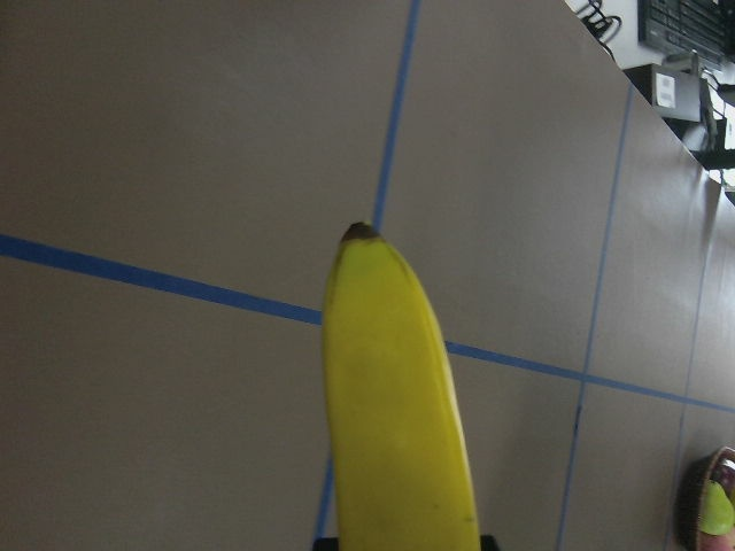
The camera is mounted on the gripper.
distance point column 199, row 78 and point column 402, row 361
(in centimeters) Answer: They're about 24.3 centimeters apart.
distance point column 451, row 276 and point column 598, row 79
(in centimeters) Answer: They're about 35.6 centimeters apart.
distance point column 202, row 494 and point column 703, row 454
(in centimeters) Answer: They're about 105.2 centimeters apart.
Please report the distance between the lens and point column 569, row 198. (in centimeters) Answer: Around 62.2 centimeters.
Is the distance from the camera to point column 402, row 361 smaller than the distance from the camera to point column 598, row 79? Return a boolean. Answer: true
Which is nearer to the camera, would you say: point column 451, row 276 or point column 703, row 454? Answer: That's point column 451, row 276.
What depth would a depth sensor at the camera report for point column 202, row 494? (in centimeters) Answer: 33.9 centimeters or so.
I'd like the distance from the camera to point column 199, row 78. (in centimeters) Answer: Depth: 31.8 centimeters.
